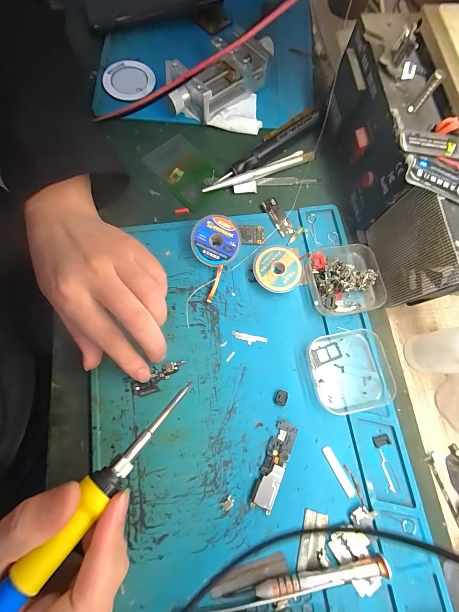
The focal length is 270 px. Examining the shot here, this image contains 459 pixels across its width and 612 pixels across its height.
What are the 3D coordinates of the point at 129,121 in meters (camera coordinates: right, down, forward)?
(-0.110, -0.202, 0.292)

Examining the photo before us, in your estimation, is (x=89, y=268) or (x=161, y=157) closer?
(x=89, y=268)

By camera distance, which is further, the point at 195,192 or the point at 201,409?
the point at 195,192

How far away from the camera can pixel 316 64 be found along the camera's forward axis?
0.329 meters

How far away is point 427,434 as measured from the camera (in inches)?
8.96

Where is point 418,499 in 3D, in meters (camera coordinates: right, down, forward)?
(0.149, 0.152, 0.209)

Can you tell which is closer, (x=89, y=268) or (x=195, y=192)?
(x=89, y=268)

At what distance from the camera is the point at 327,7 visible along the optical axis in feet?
1.063

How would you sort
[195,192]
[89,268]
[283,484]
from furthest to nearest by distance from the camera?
[195,192], [283,484], [89,268]

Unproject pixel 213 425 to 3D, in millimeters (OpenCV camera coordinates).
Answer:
(-13, 98, 220)

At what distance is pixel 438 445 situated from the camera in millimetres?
226

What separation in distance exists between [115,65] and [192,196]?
0.187 meters

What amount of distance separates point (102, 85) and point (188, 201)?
0.173 meters

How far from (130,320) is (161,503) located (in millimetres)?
143

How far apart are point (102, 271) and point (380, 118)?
24.4 cm

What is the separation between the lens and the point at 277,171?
284mm

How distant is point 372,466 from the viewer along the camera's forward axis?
21.5 centimetres

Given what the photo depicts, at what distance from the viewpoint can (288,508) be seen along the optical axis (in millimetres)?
204

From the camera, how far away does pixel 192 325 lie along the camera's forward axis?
24.0 centimetres

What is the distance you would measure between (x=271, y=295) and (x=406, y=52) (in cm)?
20.4

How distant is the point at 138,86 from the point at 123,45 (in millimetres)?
72

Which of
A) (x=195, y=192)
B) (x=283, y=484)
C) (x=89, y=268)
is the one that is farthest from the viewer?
(x=195, y=192)

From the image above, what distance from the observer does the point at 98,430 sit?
0.213m
